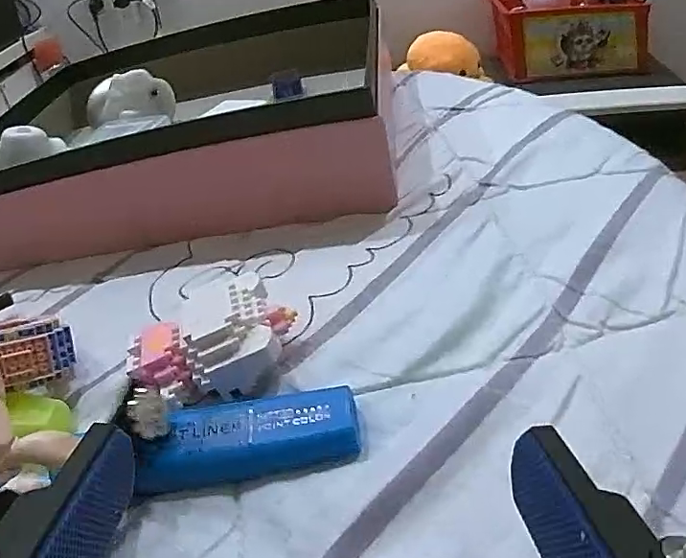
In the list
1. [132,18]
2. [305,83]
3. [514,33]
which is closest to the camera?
[305,83]

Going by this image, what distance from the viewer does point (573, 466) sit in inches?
3.73

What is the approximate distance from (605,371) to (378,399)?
0.227ft

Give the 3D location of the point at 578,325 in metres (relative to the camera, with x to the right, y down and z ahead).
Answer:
(0.076, 0.015, 0.180)

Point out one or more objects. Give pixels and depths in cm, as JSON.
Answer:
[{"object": "blue box", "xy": [255, 439], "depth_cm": 15.9}]

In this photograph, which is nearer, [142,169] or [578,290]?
[578,290]

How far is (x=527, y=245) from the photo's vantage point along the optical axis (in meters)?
0.22

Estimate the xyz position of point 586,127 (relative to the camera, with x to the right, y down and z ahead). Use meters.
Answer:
(0.130, -0.081, 0.289)

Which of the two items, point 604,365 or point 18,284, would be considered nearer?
point 604,365

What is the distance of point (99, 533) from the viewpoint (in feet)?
0.30

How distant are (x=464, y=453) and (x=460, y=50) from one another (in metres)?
1.04

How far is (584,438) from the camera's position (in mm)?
147

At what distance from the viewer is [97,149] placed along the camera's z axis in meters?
0.25

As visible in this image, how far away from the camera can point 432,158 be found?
0.948 feet

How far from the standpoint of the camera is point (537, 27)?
106.6 centimetres

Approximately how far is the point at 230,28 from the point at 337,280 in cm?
29.7

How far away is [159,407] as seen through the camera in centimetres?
16.5

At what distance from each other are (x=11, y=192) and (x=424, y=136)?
220mm
